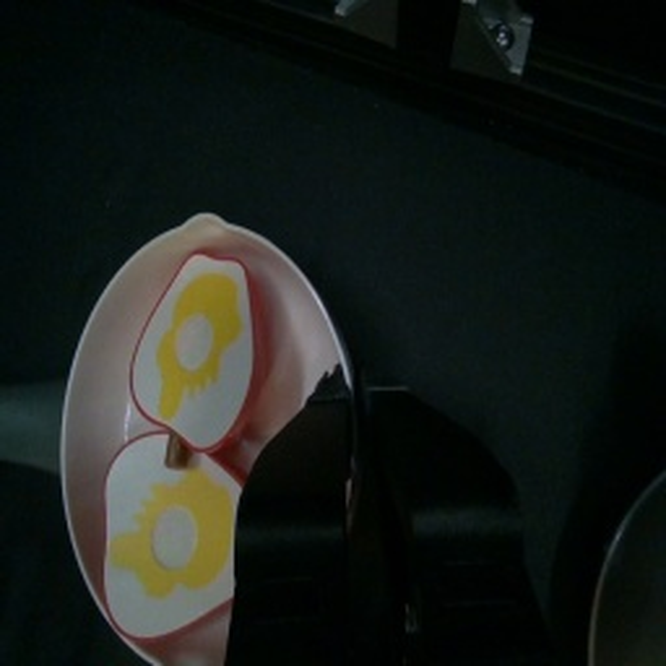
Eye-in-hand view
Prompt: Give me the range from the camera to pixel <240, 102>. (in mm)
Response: 191 millimetres

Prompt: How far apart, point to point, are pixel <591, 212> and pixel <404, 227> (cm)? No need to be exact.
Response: 7 centimetres

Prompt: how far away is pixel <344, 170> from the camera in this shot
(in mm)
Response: 178 millimetres

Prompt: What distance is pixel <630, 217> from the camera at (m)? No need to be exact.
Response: 0.16 metres

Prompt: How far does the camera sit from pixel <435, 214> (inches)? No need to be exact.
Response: 7 inches

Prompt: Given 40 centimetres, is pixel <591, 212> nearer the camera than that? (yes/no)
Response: yes

